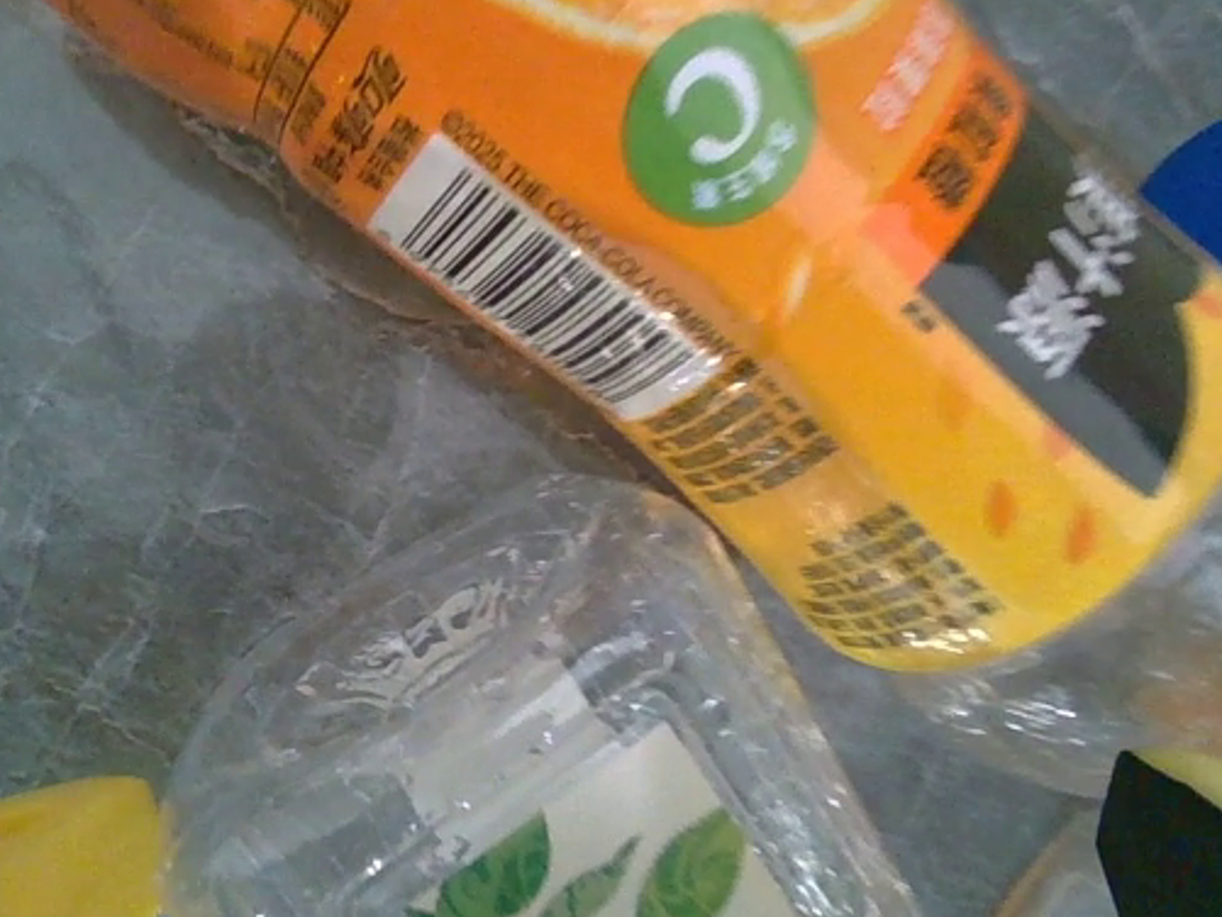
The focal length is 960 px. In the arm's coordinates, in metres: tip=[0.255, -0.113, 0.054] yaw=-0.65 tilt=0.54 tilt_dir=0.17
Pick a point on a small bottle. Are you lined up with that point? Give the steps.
Small bottle: at (520, 788)
Where the gripper would land: (627, 803)
Gap right in the image: about -0.014 m
Gap up in the image: about 0.008 m
Image right, in the arm's axes = (cos(yaw), sin(yaw)) = (cos(-0.65), sin(-0.65)) = (0.796, -0.605)
Image up, in the arm's axes = (-sin(yaw), cos(yaw)) = (0.605, 0.796)
Move = gap right * image right + gap up * image up = -0.014 * (0.796, -0.605) + 0.008 * (0.605, 0.796) = (-0.006, 0.015) m
Goal = tip + move = (0.255, -0.113) + (-0.006, 0.015) = (0.249, -0.098) m
Length of the move = sqrt((-0.006)^2 + 0.015^2) = 0.016 m
Lined up (within 0.02 m)? 0.016 < 0.02, so yes
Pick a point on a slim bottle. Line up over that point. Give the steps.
Slim bottle: at (679, 123)
Where the gripper would land: (627, 803)
Gap right in the image: about 0.000 m
Gap up in the image: about 0.061 m
Image right, in the arm's axes = (cos(yaw), sin(yaw)) = (cos(-0.65), sin(-0.65)) = (0.796, -0.605)
Image up, in the arm's axes = (-sin(yaw), cos(yaw)) = (0.605, 0.796)
Move = gap right * image right + gap up * image up = 0.000 * (0.796, -0.605) + 0.061 * (0.605, 0.796) = (0.037, 0.049) m
Goal = tip + move = (0.255, -0.113) + (0.037, 0.049) = (0.292, -0.064) m
Length of the move = sqrt(0.037^2 + 0.049^2) = 0.061 m
Lined up before moving (within 0.02 m)? 0.061 >= 0.02, so no
